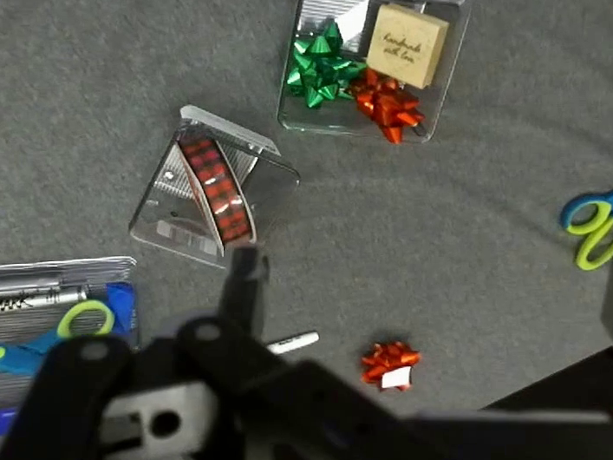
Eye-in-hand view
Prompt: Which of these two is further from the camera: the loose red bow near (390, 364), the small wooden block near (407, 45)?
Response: the loose red bow

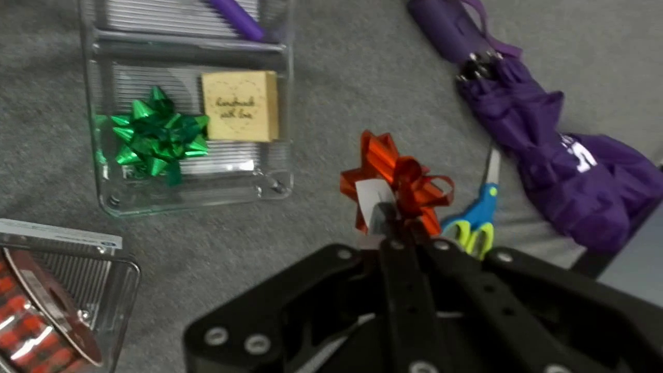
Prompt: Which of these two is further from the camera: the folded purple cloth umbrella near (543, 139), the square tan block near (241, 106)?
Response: the folded purple cloth umbrella

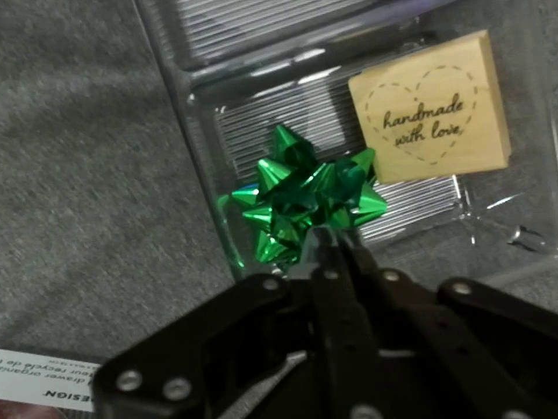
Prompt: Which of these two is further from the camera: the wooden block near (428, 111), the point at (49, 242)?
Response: the point at (49, 242)

